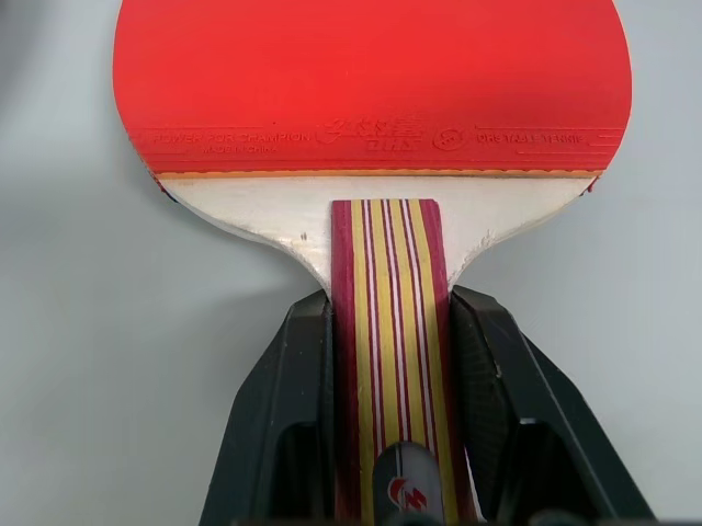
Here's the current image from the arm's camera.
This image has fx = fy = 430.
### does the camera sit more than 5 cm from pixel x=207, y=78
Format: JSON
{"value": true}

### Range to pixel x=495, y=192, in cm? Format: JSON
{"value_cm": 10.2}

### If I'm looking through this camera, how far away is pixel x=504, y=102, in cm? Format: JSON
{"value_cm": 10.6}

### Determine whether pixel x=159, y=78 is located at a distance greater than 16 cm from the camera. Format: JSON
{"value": false}

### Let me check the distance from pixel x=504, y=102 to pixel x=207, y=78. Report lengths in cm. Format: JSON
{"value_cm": 7.3}

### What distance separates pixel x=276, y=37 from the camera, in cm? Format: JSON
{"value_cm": 10.3}

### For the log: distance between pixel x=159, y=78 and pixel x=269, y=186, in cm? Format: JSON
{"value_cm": 3.8}

